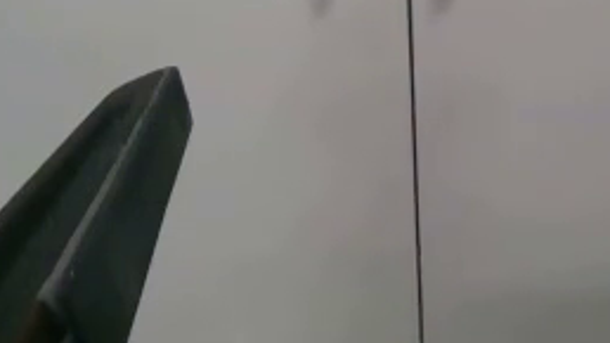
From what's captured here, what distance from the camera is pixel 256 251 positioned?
69.0cm

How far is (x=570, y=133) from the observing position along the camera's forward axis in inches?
22.18

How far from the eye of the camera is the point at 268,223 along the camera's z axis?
0.67 m

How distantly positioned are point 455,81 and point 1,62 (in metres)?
0.33

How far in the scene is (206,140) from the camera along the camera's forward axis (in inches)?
24.24

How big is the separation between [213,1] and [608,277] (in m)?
0.41

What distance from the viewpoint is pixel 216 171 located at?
635mm

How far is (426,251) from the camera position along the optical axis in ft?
2.17

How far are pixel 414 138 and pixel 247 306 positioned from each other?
0.25 metres

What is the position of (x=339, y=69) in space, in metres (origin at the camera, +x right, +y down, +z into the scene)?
(0.026, -0.074, 0.557)

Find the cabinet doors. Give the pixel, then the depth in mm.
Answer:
(426, 41), 531 mm

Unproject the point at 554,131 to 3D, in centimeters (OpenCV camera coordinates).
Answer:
(19.0, -3.0, 56.4)

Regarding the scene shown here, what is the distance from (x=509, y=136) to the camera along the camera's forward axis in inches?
22.56

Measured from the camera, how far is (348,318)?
0.73 m

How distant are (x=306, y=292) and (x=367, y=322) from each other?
0.07m
